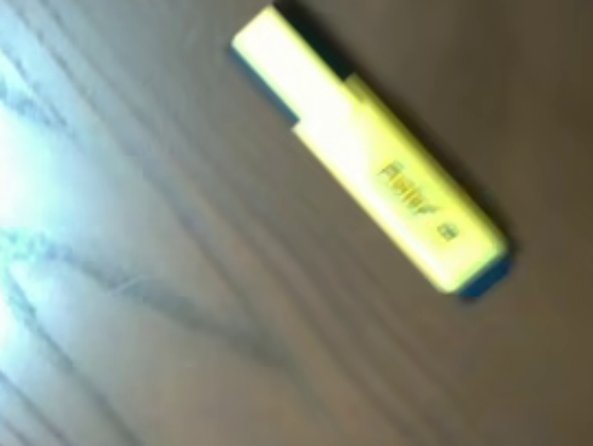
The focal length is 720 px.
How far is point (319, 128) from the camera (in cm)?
22.1
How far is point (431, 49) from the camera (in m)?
0.230
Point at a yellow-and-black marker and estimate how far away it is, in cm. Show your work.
Pixel: (359, 139)
Opposite edges: (254, 21), (489, 285)
Span in pixels = sqrt((489 - 254)**2 + (285 - 21)**2) = 353 px
True span ~ 11.4 cm
Depth = focal length * true span / span in pixels = 720 * 11.4 / 353 = 23.3 cm
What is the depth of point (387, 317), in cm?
24.4
